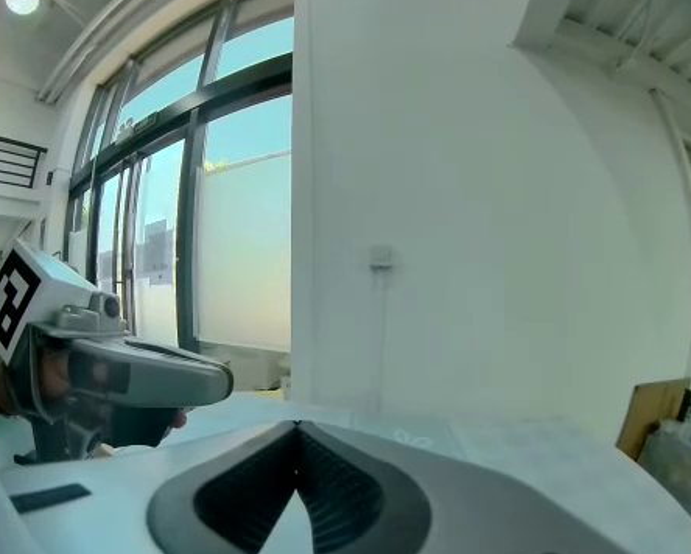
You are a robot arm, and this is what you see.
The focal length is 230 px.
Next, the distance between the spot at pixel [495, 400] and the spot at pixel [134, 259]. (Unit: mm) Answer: My estimate is 2697 mm.
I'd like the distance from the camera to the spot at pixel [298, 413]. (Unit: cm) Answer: It's about 62.5 cm away.
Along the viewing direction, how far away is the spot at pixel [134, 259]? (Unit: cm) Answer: Close to 159.8 cm.
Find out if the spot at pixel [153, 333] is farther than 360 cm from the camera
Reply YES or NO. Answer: NO
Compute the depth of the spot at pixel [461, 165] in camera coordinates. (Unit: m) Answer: I'd say 0.890 m.
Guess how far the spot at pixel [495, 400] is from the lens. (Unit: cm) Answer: It's about 82.1 cm away.
